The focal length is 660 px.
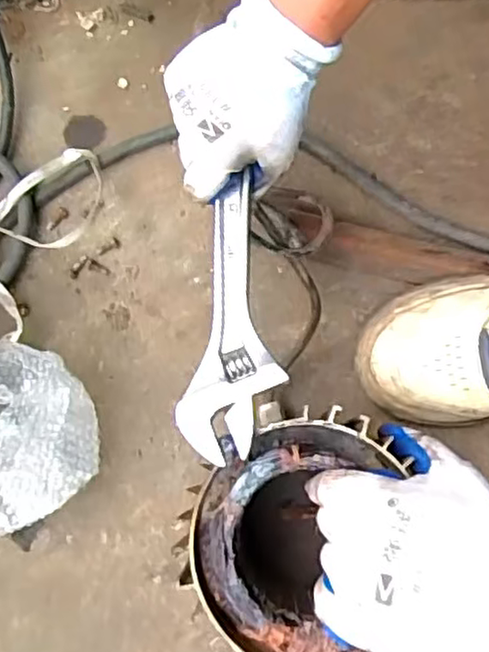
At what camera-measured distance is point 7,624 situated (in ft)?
1.59

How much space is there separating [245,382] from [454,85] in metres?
0.38

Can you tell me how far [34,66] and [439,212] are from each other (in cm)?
38.4

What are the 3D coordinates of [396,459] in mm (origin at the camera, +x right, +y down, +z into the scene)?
(84, 73, 378)

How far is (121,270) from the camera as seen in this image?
548mm

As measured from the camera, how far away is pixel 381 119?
0.59m

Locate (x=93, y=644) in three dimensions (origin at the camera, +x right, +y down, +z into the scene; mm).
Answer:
(-110, 230, 488)

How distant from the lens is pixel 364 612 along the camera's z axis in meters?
0.34

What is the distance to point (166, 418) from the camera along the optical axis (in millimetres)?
521

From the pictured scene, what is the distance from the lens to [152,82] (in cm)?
57.9

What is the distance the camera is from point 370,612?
1.108 feet

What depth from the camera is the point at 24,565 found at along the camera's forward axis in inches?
19.49

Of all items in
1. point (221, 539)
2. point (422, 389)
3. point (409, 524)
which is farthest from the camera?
point (422, 389)

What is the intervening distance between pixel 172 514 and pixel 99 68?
1.288ft

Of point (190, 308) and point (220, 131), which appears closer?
point (220, 131)

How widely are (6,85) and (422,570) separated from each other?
487 millimetres

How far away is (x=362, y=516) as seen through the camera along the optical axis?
13.54 inches

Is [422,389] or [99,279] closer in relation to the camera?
[422,389]

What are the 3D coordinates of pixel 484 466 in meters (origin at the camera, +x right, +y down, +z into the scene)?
(0.183, 0.106, 0.526)

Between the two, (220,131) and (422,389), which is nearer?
(220,131)

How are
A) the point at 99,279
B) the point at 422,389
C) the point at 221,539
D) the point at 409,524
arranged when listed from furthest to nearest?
the point at 99,279 → the point at 422,389 → the point at 221,539 → the point at 409,524

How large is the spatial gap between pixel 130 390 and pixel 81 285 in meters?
0.10

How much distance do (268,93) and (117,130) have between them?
23.3cm
